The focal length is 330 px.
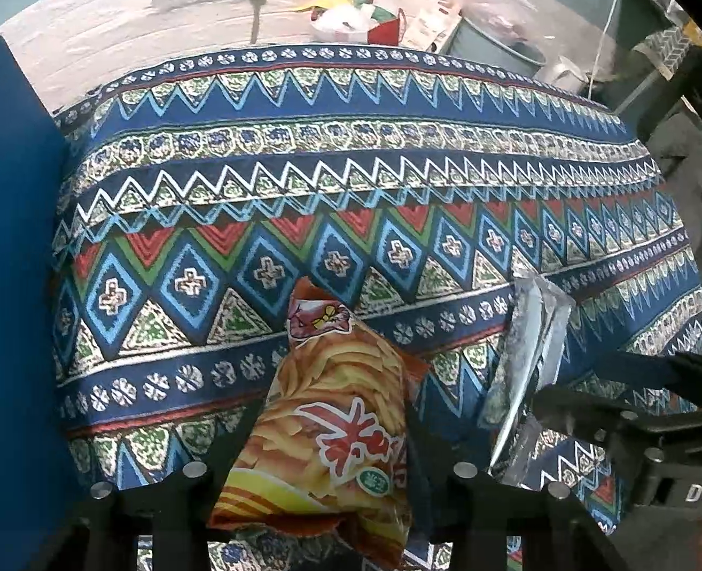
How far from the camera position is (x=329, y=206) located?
0.564 feet

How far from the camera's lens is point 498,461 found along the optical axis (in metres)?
0.136

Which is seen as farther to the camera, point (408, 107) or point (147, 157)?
point (408, 107)

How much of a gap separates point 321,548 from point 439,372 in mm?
102

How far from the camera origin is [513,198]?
0.718ft

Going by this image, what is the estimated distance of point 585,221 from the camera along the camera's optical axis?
238mm

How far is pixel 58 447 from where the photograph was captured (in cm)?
8.7

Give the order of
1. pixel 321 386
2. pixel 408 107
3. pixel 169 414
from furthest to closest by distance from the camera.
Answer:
pixel 408 107
pixel 169 414
pixel 321 386

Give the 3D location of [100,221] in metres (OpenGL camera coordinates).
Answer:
(-0.120, 0.035, -0.123)

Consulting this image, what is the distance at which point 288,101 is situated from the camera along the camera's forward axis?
0.188 meters

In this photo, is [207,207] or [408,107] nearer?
[207,207]

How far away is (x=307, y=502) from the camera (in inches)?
2.36

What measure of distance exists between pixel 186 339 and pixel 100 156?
124 mm

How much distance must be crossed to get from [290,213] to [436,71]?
0.613 feet

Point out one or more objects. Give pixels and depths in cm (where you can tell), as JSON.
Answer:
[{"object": "red-and-white bag", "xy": [356, 17]}, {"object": "grey bucket", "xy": [495, 41]}, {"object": "orange chip bag", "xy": [334, 422], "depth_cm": 7.5}, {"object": "patterned tablecloth", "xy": [356, 186], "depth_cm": 18.2}, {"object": "silver foil packet", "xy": [526, 363]}]

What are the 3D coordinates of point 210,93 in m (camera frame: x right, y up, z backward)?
(-0.087, 0.127, -0.172)

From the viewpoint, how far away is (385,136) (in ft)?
0.659

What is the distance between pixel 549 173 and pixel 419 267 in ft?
0.597
